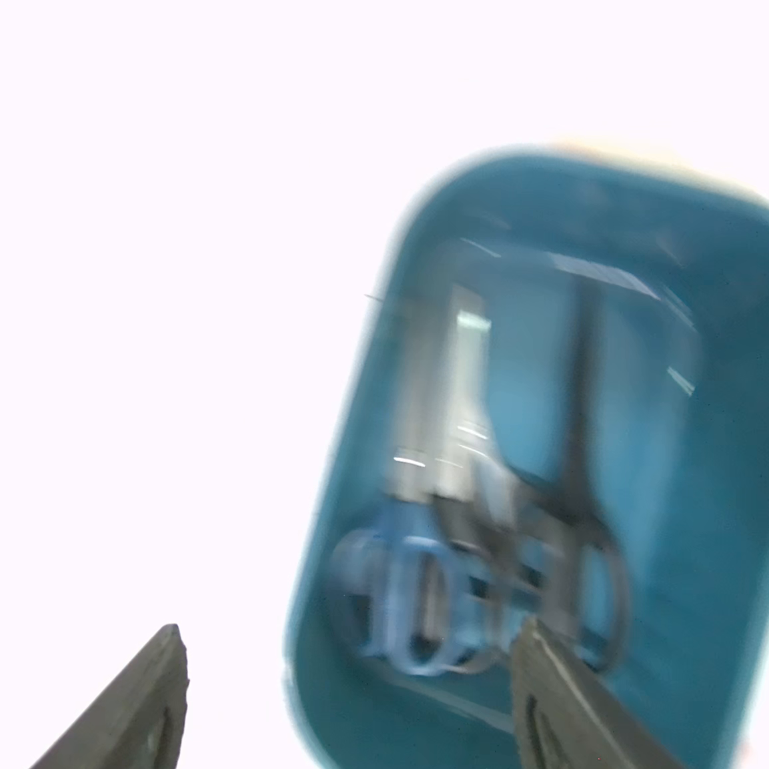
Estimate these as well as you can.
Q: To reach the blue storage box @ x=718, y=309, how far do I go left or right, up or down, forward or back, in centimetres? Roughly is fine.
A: Right: 17 cm / up: 3 cm / forward: 14 cm.
